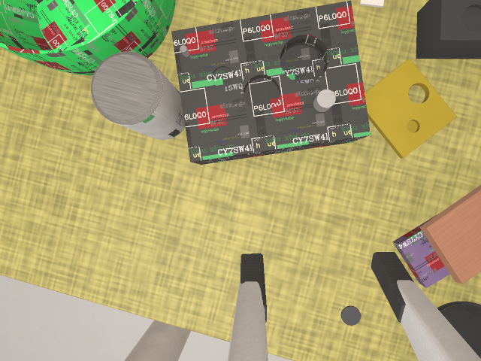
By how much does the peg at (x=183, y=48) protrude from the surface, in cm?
about 1.4 centimeters
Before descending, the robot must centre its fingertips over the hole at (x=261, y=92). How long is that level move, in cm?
about 12.2 centimeters
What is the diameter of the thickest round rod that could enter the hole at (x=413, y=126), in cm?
about 1.6 centimeters
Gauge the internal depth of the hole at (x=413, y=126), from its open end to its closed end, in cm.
about 0.6 centimeters
